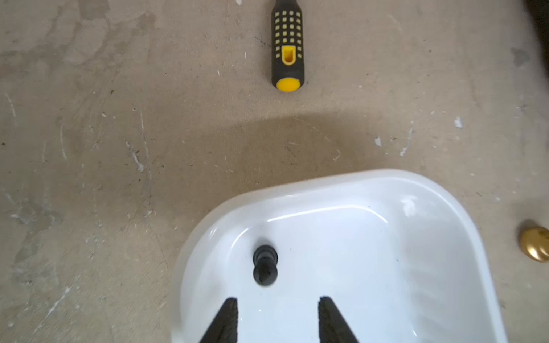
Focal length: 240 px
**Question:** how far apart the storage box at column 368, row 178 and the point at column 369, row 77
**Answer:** 11.6cm

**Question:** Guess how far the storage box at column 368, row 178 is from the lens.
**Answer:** 12.8cm

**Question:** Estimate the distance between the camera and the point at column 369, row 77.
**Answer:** 20.7cm

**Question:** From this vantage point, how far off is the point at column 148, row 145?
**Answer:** 19.7cm

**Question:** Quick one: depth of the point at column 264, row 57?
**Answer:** 20.8cm

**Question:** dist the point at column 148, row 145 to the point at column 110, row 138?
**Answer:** 3.1cm

